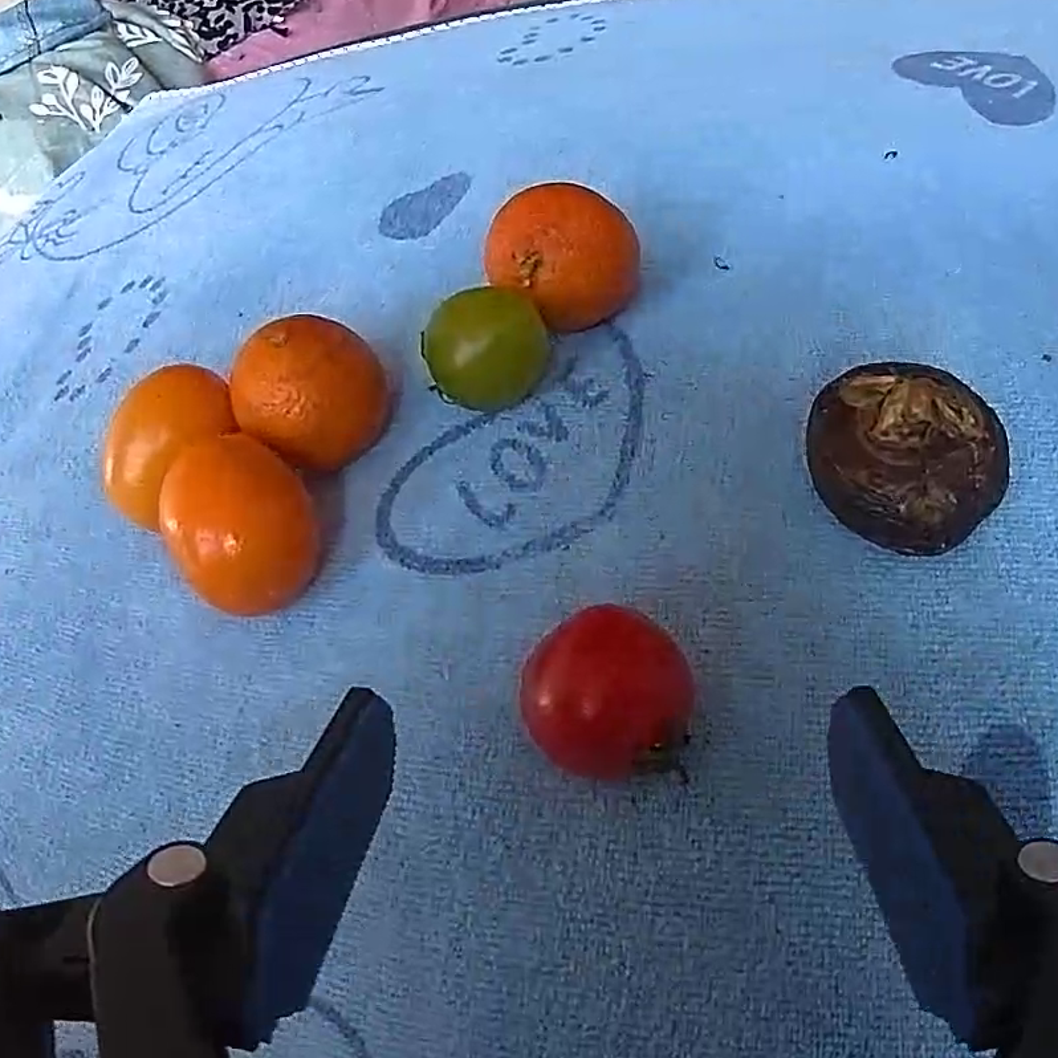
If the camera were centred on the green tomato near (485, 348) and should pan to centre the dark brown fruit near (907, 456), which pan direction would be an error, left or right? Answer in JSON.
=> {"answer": "left"}
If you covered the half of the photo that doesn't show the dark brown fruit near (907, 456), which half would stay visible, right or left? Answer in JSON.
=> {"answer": "right"}
